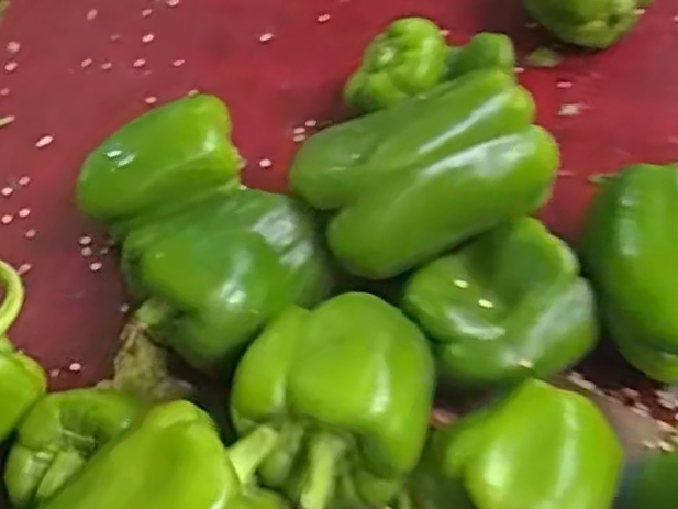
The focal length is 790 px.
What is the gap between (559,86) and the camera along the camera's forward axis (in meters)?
0.516

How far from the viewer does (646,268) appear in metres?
0.344

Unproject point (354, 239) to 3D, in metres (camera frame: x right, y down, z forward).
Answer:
(0.007, -0.007, 0.378)

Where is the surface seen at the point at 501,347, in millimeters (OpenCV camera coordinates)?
(73, 42, 355)

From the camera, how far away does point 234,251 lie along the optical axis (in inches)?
14.01

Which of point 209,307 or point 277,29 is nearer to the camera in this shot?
point 209,307

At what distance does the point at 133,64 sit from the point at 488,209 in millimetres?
294

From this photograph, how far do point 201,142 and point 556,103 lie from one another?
23.8 centimetres

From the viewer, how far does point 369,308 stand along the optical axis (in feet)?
1.105

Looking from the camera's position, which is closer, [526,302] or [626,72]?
[526,302]

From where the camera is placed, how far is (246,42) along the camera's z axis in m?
0.553

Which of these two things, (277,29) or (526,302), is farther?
(277,29)

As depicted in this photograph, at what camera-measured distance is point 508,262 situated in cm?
37.3

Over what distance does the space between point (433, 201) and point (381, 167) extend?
0.032 meters

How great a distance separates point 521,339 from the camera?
354mm

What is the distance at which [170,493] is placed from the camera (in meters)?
0.279

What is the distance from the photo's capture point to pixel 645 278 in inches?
13.54

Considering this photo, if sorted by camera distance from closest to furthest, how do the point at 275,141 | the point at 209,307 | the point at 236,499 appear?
the point at 236,499, the point at 209,307, the point at 275,141

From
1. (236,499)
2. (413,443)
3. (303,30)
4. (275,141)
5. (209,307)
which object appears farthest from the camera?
(303,30)

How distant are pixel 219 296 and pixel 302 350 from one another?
0.155ft

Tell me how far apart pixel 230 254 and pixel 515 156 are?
14.2cm

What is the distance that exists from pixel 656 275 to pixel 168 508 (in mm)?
221

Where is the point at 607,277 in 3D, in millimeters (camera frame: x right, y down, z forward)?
(122, 11, 356)
